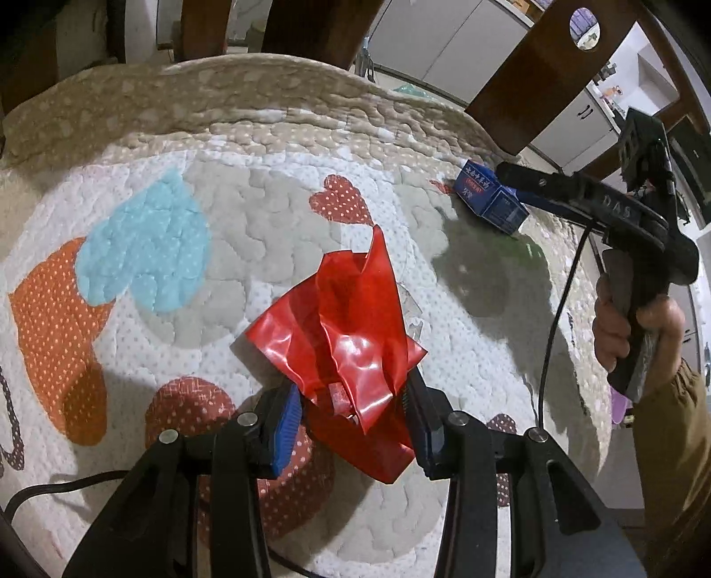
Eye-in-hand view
depth of the spot at (333,114) = 17.7 cm.
additional distance the spot at (532,329) beyond the spot at (203,113) = 6.2 cm.
the spot at (518,267) z-depth = 21.8 cm.
lens-to-spot at (244,76) distance = 12.4 cm.
